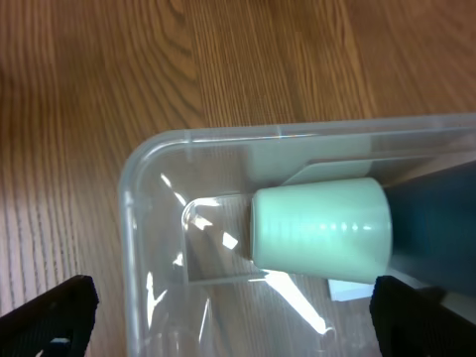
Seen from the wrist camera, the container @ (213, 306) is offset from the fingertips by 0.5 in to the left.
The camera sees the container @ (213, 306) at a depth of 10.3 in.
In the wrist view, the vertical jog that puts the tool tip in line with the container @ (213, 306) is 5.3 in down.
